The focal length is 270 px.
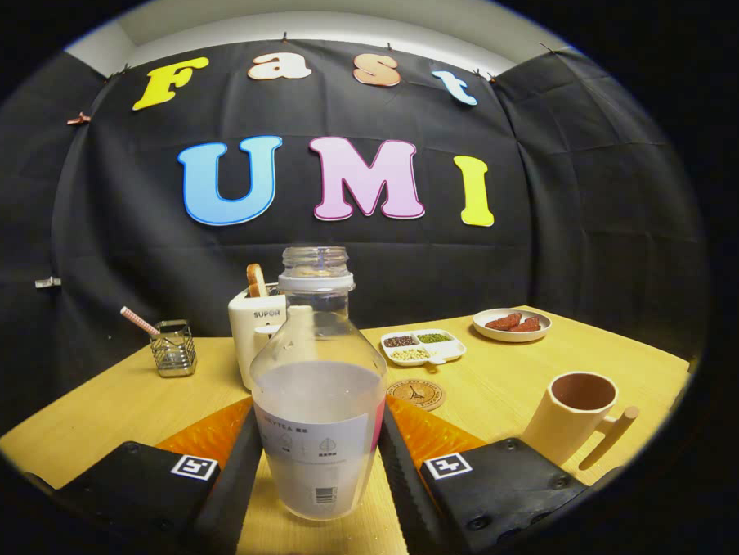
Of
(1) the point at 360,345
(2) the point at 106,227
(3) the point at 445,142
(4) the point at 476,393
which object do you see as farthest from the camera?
(3) the point at 445,142

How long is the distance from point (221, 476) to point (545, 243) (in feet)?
4.386

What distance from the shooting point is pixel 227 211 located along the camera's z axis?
0.641 metres

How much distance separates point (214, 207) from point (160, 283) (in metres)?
0.295

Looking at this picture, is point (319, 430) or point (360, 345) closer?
point (319, 430)

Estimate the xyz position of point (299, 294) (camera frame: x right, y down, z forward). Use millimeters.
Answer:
(-28, 8, 104)

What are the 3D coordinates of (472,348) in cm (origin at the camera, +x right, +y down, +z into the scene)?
(21.8, 16.3, 51.2)

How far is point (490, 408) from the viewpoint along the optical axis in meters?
0.290

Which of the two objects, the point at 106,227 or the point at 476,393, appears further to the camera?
the point at 106,227

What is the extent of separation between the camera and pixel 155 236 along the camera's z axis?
571 mm

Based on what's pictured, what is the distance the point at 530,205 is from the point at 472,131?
1.538 ft

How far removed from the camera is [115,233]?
1.705 feet

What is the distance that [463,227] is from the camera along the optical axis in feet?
2.981

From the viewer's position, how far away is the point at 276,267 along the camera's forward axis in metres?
0.692

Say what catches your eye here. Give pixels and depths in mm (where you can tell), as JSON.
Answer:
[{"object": "beige cup", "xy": [575, 415]}, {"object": "clear bottle", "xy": [318, 408]}, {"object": "wooden table", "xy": [122, 408], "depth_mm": 218}, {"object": "white holder", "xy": [254, 334], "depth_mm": 338}, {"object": "round cork coaster", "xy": [415, 393], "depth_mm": 338}, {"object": "small wire basket", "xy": [173, 349]}]

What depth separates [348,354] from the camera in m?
0.103

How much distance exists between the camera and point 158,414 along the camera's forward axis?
0.230 meters

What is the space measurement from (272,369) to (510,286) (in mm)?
1132
